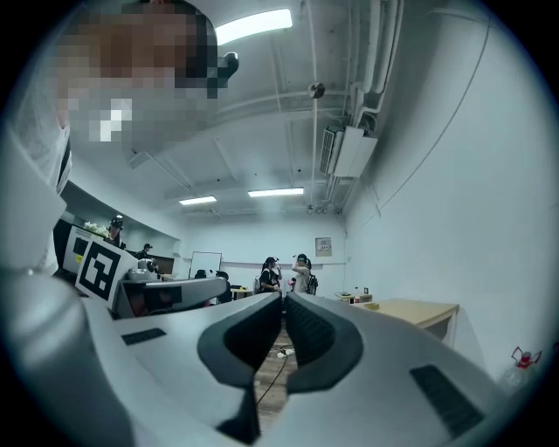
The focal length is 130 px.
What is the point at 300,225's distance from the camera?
13.317ft

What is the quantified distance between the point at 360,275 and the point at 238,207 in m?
3.959

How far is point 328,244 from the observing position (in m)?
3.758

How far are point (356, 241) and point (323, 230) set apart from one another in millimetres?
1134

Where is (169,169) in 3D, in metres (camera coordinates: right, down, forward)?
(-3.060, -1.598, 2.790)

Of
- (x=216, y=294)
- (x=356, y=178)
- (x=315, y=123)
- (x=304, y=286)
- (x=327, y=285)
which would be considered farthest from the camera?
(x=327, y=285)

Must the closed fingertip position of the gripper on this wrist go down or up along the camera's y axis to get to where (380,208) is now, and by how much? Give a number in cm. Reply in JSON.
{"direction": "up", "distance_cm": 39.5}

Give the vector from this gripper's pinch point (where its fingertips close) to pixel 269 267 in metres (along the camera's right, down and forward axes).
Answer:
(-0.267, 0.837, 2.773)

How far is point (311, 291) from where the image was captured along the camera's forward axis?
2.372 metres

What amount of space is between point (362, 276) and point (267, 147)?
3437 mm

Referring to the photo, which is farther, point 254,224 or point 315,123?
point 254,224

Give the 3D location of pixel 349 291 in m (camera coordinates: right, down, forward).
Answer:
(1.793, 1.663, 3.048)

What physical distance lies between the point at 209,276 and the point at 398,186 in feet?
16.531

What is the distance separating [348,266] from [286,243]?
189.2 centimetres

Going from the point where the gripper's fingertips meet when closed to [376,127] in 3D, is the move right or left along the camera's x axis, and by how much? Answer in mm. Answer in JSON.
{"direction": "right", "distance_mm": 1421}

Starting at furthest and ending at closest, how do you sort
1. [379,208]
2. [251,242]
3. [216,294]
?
[251,242], [379,208], [216,294]

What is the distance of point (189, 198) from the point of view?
313.8 centimetres

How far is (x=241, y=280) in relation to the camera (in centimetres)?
377.3

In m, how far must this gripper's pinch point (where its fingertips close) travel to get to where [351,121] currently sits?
2.229

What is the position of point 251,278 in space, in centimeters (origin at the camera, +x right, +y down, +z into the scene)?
(-89.1, 150.5, 376.3)

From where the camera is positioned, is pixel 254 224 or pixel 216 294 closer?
pixel 216 294

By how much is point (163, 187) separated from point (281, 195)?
3913mm

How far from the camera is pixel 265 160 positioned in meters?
2.755

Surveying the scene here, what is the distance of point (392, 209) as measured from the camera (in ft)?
5.282

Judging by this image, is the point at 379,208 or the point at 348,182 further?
the point at 348,182

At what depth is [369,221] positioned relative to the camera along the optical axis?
7.741ft

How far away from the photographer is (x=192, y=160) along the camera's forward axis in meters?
2.641
